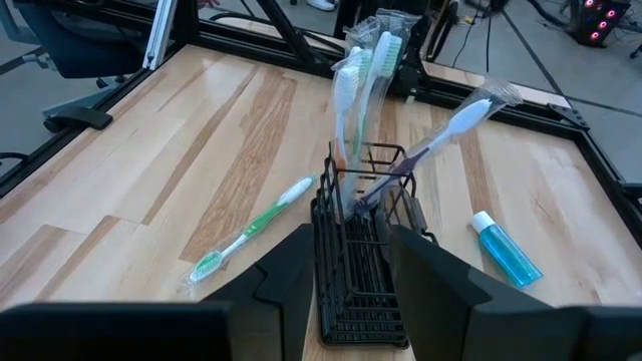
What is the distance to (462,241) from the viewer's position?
0.379 m

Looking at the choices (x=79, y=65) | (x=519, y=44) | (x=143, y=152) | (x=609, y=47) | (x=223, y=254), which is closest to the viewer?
(x=223, y=254)

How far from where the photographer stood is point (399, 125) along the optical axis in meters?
0.524

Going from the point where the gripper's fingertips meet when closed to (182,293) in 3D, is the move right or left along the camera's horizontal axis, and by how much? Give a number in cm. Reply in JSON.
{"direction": "left", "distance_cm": 13.2}

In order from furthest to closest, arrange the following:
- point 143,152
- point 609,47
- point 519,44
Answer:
point 609,47 → point 519,44 → point 143,152

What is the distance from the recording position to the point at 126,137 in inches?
15.82

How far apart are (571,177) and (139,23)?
0.776m

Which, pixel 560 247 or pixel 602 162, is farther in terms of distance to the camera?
pixel 602 162

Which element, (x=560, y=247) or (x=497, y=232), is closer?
(x=497, y=232)

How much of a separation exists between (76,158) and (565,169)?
0.685 m

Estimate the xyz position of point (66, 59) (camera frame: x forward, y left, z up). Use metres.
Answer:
(1.088, 0.856, 0.415)

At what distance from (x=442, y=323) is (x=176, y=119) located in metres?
0.448

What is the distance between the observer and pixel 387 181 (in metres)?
0.304

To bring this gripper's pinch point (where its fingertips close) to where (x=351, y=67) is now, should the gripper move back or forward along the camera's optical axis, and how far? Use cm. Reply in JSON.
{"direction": "forward", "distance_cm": 14.7}

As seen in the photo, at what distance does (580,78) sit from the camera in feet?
10.750

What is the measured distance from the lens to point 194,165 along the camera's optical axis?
0.389 metres

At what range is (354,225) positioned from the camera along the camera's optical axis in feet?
1.148

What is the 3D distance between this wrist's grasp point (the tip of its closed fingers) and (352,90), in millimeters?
176

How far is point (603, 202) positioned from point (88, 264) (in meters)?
0.652

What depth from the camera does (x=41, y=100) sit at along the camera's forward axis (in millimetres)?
1612

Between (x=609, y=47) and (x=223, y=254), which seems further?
(x=609, y=47)

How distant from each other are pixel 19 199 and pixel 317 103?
15.23 inches

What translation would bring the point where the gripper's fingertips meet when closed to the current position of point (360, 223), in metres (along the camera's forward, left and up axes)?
(0.244, -0.032, -0.025)

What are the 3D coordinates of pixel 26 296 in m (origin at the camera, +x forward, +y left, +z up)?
(0.261, 0.238, -0.092)

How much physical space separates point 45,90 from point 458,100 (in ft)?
6.624

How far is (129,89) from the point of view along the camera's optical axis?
1.528 ft

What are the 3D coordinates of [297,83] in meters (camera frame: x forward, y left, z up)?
(0.559, 0.040, 0.170)
